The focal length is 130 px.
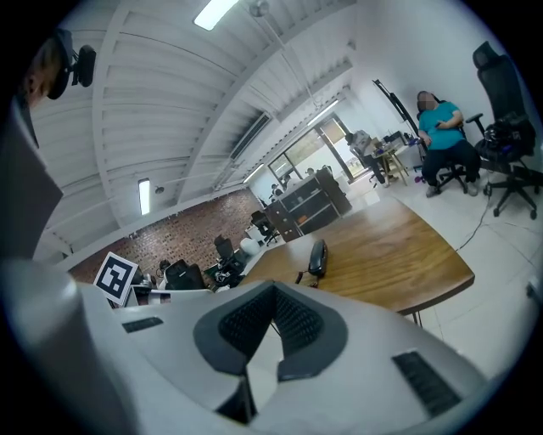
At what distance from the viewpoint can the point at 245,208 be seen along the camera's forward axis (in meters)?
5.028

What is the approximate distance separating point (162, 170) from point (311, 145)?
4482 mm

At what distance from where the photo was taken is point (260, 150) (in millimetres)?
4054

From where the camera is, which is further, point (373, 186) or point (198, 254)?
point (198, 254)

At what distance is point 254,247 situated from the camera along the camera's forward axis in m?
3.808

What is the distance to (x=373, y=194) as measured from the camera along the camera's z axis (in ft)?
7.105

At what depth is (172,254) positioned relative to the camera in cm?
247.7

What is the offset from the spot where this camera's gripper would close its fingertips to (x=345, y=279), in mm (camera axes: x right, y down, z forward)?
(214, 129, 206)

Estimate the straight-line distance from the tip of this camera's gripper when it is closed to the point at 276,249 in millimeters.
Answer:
859

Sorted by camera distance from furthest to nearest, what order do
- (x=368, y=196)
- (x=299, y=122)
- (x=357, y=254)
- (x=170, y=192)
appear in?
(x=299, y=122)
(x=170, y=192)
(x=368, y=196)
(x=357, y=254)

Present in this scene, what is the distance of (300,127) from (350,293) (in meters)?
4.769

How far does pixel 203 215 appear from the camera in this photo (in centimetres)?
356.9

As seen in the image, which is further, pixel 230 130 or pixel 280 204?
pixel 230 130

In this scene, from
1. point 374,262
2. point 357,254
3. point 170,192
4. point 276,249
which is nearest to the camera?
point 374,262

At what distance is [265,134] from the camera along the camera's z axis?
2.624 meters

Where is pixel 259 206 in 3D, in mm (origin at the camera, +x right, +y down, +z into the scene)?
(-629, -423, 5689)

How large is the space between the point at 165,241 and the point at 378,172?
489.9 centimetres

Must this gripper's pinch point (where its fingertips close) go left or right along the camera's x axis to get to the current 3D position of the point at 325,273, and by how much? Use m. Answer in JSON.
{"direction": "right", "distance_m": 0.182}

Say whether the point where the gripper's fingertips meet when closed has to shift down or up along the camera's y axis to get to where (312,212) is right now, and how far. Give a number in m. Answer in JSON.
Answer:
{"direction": "up", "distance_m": 0.095}

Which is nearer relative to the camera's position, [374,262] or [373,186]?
[374,262]

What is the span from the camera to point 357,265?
326 mm

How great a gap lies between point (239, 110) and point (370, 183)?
333.5cm

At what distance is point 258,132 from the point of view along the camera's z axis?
7.769 ft

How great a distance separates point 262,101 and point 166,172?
2.339 meters

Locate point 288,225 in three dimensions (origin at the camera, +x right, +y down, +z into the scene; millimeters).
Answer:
(247, 160, 1982)

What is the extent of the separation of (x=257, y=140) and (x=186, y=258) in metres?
3.289

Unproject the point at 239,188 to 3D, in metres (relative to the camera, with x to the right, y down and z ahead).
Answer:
(-1.348, -1.097, 4.976)
